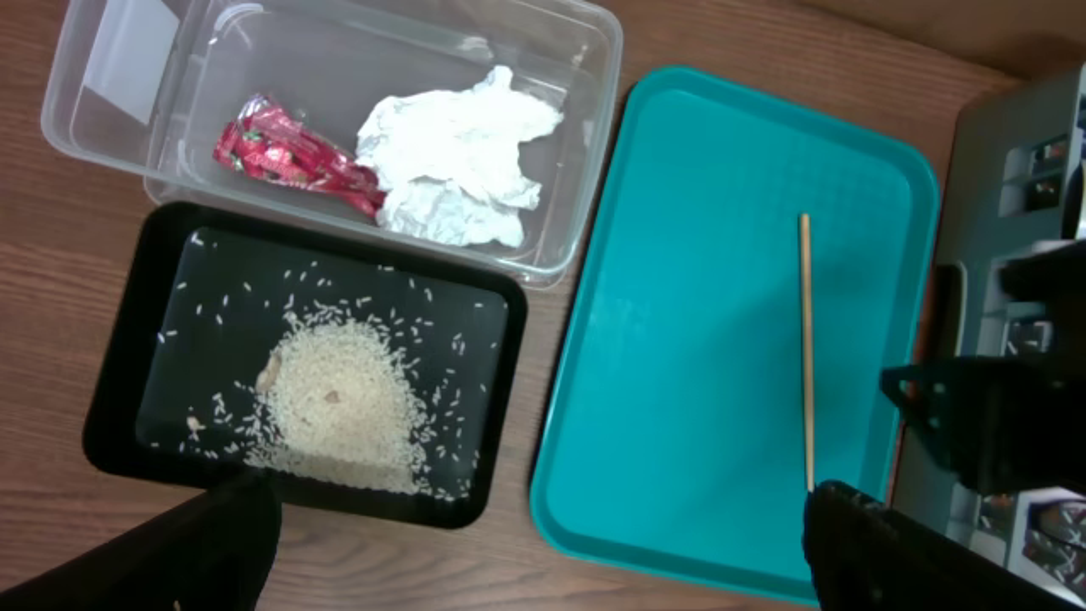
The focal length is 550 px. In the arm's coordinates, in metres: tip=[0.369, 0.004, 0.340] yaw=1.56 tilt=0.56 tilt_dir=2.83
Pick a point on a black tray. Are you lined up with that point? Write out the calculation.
Black tray: at (163, 374)
Going straight down, the gripper lands at: (462, 383)
Offset right in the image ≈ -0.217 m
Offset up in the image ≈ 0.007 m
Image right, in the arm's axes = (cos(yaw), sin(yaw)) = (cos(1.56), sin(1.56)) = (0.011, 1.000)
Image up, in the arm's axes = (-sin(yaw), cos(yaw)) = (-1.000, 0.011)
Move = offset right · image right + offset up · image up = -0.217 · (0.011, 1.000) + 0.007 · (-1.000, 0.011) = (-0.009, -0.217) m
Goal = tip + move = (0.369, 0.004) + (-0.009, -0.217) = (0.360, -0.213) m
Distance to move = √((-0.009)² + (-0.217)²) = 0.217 m
Lined up (within 0.02 m)? 0.217 ≥ 0.02, so no
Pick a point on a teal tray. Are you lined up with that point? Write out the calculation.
Teal tray: at (669, 489)
Going straight down, the gripper lands at: (462, 383)
Offset right in the image ≈ 0.172 m
Offset up in the image ≈ -0.088 m
Image right, in the arm's axes = (cos(yaw), sin(yaw)) = (cos(1.56), sin(1.56)) = (0.011, 1.000)
Image up, in the arm's axes = (-sin(yaw), cos(yaw)) = (-1.000, 0.011)
Move = offset right · image right + offset up · image up = 0.172 · (0.011, 1.000) + (-0.088) · (-1.000, 0.011) = (0.090, 0.171) m
Goal = tip + move = (0.369, 0.004) + (0.090, 0.171) = (0.459, 0.175) m
Distance to move = √(0.090² + 0.171²) = 0.193 m
Lined up (within 0.02 m)? 0.193 ≥ 0.02, so no
